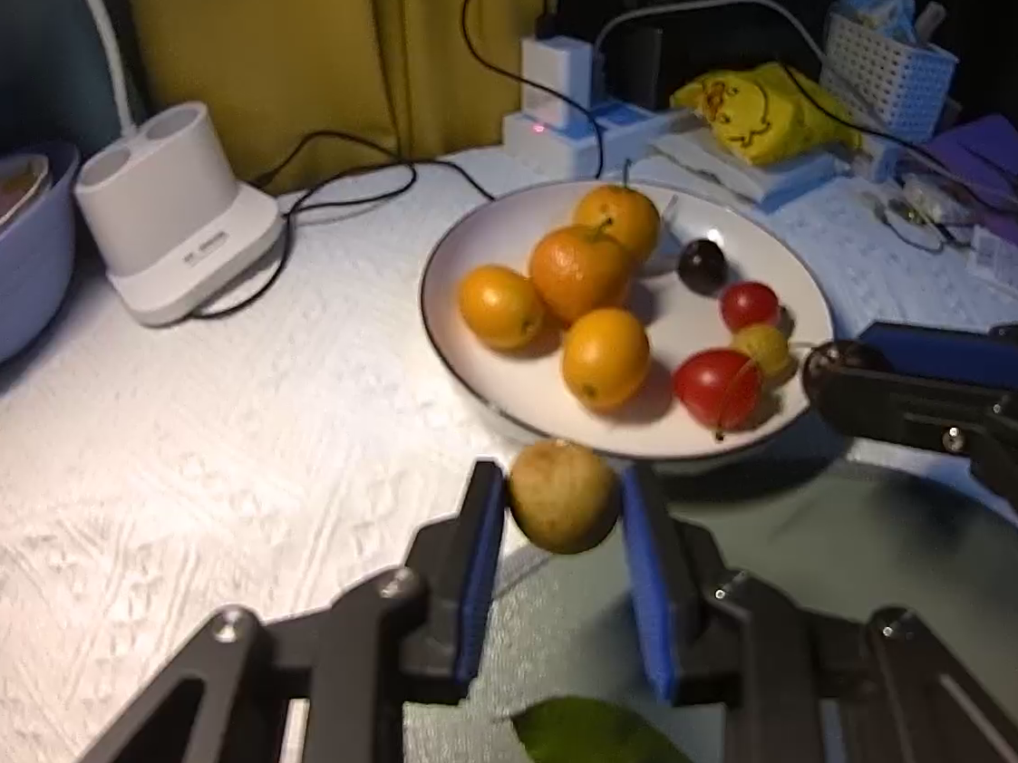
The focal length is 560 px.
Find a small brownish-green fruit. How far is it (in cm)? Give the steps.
Position in the image: (561, 487)
Opposite edges: (563, 441), (563, 554)
Apparent span = 554 − 441 = 113 px
Real span ≈ 2.4 cm
Distance from the camera = focal length × real span / apparent span = 560 × 2.4 / 113 = 11.9 cm
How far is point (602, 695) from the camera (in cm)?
13.7
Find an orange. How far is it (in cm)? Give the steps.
Position in the image: (606, 348)
Opposite edges: (605, 308), (605, 410)
Apparent span = 410 − 308 = 102 px
Real span ≈ 3.7 cm
Distance from the camera = focal length × real span / apparent span = 560 × 3.7 / 102 = 20.3 cm
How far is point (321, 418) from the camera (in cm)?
20.5
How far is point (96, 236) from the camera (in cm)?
22.0
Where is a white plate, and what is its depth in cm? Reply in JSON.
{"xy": [520, 389], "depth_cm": 21.6}
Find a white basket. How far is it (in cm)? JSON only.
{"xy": [908, 82], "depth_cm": 36.3}
